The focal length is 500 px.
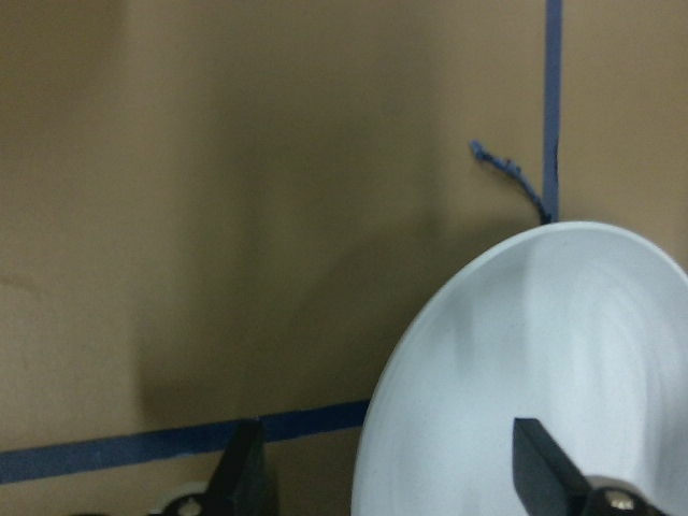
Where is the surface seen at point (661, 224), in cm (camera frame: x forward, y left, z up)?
(26.1, -16.5, 1.9)

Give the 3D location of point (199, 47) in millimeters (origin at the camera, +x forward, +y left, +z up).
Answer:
(168, 50, 72)

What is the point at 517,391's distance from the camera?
222mm

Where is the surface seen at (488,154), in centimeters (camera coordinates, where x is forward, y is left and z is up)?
(21.3, -6.1, 4.5)

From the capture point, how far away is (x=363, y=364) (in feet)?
0.640

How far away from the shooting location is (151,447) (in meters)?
0.166

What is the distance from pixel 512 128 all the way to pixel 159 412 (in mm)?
182

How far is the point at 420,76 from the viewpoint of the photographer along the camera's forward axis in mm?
201

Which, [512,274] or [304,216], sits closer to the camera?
[304,216]

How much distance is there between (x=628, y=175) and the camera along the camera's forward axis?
0.819ft

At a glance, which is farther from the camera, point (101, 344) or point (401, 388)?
point (401, 388)

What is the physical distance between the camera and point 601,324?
0.769 feet

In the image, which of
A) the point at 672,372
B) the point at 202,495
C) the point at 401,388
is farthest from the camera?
the point at 672,372

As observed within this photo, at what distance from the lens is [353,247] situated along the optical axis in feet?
0.631

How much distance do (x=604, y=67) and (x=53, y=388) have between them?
10.55 inches

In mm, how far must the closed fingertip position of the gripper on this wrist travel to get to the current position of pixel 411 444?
43

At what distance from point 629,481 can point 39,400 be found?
258 mm

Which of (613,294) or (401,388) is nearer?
(401,388)

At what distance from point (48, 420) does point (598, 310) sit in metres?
0.226

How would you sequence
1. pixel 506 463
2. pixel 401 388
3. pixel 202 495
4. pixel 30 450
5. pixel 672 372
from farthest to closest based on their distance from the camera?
pixel 672 372 → pixel 506 463 → pixel 401 388 → pixel 30 450 → pixel 202 495

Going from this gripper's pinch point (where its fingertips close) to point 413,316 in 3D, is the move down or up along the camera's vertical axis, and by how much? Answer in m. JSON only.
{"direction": "up", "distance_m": 0.034}

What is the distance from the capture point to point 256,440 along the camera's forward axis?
0.457ft

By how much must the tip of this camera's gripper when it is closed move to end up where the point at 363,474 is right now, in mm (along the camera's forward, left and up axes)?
(17, 6, -19)

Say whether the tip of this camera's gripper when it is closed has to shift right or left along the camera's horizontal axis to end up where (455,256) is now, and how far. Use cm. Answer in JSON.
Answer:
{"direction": "right", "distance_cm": 3.3}

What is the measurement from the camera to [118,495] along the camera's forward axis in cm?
16.3

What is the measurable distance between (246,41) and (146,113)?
0.141ft

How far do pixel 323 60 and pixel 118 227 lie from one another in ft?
0.307
